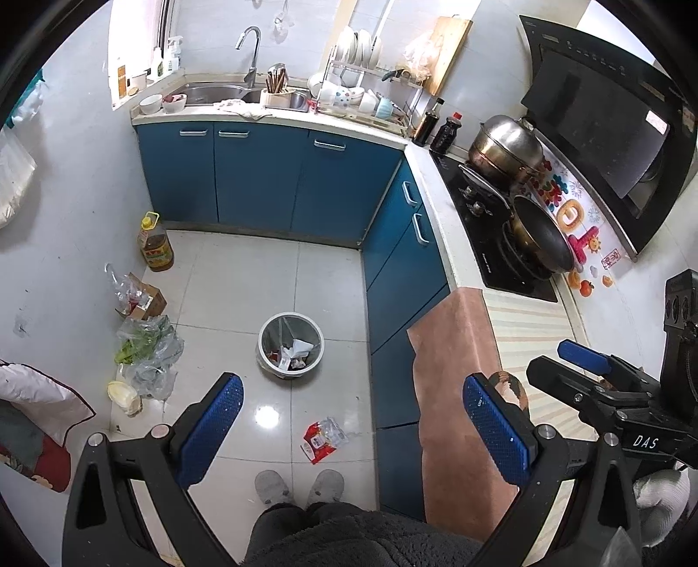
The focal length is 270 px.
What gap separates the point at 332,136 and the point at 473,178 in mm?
625

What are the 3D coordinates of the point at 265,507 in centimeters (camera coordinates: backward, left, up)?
(-82.4, 36.4, -90.4)

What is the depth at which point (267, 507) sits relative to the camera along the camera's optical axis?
0.776 m

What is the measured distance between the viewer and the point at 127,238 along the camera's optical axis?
3.076 ft

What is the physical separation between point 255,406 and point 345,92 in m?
1.393

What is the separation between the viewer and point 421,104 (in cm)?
93.6

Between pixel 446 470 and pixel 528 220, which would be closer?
pixel 446 470

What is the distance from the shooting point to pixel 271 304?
1329 mm

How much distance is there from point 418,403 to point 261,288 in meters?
0.975

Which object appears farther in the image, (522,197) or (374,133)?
(374,133)

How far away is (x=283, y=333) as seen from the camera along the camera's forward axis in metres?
1.088

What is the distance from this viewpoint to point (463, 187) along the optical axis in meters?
0.927

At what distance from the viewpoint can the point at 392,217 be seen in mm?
1138

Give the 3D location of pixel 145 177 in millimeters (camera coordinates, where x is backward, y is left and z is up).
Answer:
(-979, 1064, 606)

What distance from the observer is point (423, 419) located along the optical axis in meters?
0.649

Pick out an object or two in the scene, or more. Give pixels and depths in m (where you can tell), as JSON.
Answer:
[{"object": "grey trash bin", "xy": [290, 345], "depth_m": 1.132}, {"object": "pan", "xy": [541, 240]}, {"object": "cardboard box", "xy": [142, 297], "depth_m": 0.952}, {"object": "oil bottle", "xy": [155, 244], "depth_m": 1.075}]

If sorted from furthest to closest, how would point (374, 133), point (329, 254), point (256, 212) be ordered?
point (329, 254) > point (256, 212) > point (374, 133)

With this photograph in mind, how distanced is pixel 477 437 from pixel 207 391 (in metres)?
1.082
